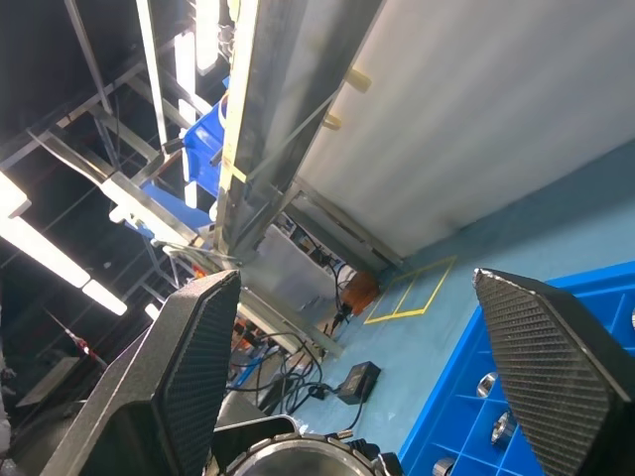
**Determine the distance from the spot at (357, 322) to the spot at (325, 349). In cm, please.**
11.1

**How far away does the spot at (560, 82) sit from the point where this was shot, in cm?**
52.4

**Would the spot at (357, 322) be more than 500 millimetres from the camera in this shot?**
yes

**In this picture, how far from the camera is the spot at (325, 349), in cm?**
97.0

